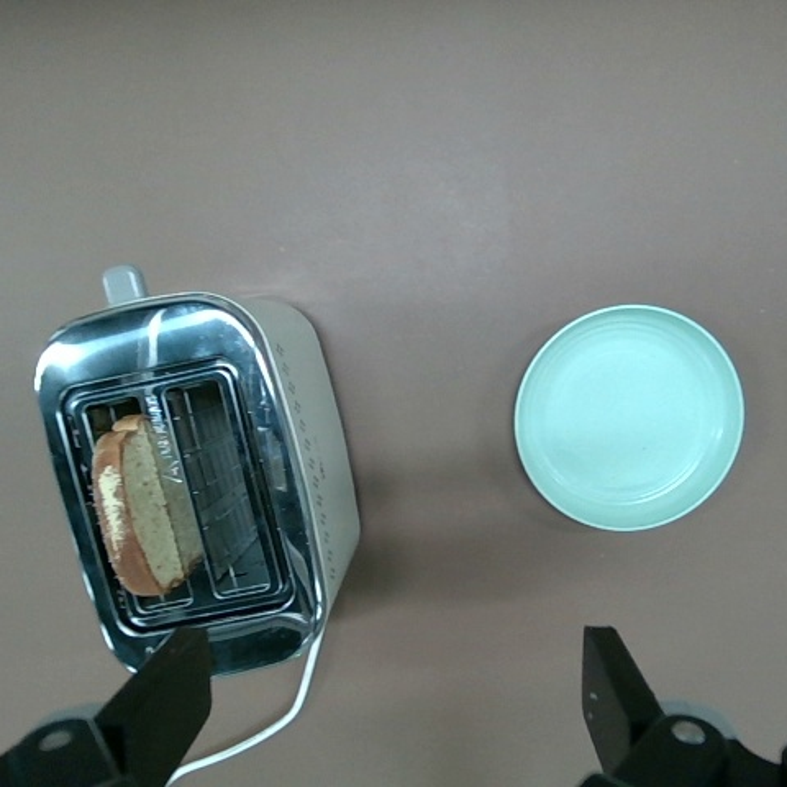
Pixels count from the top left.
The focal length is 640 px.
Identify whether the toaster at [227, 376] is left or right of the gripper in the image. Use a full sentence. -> With respect to the fingers, the toaster is located on the left.
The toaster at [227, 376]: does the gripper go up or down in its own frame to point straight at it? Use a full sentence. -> In the end effector's frame, the vertical direction toward the toaster at [227, 376] is up.
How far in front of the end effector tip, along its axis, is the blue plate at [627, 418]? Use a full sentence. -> The approach-axis offset between the TCP and the blue plate at [627, 418] is 40.3 centimeters.
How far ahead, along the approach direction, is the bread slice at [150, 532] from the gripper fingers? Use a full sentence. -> Ignoring sideways offset, the bread slice at [150, 532] is ahead of the fingertips along the approach axis by 20.0 centimeters.
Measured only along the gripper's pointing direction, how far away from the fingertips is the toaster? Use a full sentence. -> The forward distance from the fingertips along the gripper's axis to the toaster is 23.0 centimeters.
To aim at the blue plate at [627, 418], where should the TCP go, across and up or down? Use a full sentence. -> Lining the jaws up with the blue plate at [627, 418] requires a translation of 17.8 centimeters to the right and 1.1 centimeters up.
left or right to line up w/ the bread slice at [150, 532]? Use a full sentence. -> Compared with the jaws, the bread slice at [150, 532] is off to the left.
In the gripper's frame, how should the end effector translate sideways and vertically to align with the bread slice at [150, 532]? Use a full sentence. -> The sideways and vertical offset from the gripper's axis to the bread slice at [150, 532] is 15.7 centimeters to the left and 3.2 centimeters down.
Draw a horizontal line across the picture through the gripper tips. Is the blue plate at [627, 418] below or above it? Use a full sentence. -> The blue plate at [627, 418] appears above the gripper tips in the picture.
